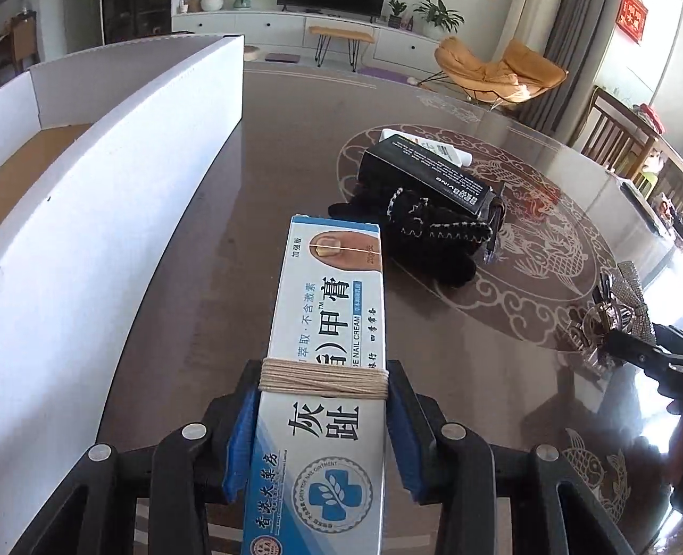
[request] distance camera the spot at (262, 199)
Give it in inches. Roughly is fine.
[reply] Roughly 9 in from the viewpoint.
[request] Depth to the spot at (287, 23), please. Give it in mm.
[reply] The depth is 2021 mm.
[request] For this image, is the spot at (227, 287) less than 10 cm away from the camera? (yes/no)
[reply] no
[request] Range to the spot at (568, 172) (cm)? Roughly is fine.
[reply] Approximately 45 cm.
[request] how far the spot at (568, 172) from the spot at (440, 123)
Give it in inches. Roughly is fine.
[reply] I'd say 10 in.
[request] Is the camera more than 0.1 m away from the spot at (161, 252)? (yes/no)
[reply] yes
